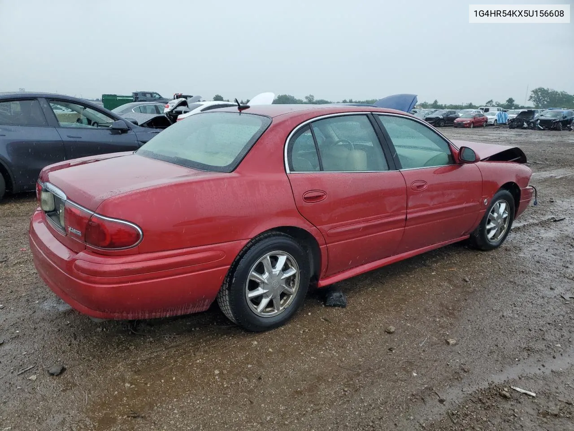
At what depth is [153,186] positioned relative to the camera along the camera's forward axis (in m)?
2.45

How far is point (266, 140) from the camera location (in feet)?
9.51

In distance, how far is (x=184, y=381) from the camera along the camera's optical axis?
2.44 meters

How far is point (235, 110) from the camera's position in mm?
3482

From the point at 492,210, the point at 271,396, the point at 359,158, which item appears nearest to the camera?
the point at 271,396

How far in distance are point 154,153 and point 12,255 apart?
202 centimetres

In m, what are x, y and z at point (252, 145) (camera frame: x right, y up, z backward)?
(-0.22, 0.45, -2.86)

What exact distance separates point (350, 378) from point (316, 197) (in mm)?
1150

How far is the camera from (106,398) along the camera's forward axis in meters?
2.28

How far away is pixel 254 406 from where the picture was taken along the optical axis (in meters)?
2.26

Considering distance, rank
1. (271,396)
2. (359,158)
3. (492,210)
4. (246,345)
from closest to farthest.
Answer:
(271,396), (246,345), (359,158), (492,210)

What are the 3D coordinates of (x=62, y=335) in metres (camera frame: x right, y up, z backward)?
(-1.45, -0.77, -2.84)

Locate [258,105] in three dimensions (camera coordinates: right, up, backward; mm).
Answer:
(-239, 905, -3641)

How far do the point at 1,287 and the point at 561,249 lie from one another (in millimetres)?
5362

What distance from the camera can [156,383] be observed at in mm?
2416

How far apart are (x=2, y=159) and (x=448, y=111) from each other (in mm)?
36313

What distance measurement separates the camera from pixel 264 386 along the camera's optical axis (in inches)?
95.3

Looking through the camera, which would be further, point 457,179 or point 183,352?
point 457,179

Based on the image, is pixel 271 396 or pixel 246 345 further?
pixel 246 345

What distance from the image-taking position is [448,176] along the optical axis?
3.85m

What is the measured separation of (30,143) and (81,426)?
501cm

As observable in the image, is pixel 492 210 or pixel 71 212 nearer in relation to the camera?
pixel 71 212

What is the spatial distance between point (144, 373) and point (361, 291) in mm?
1836
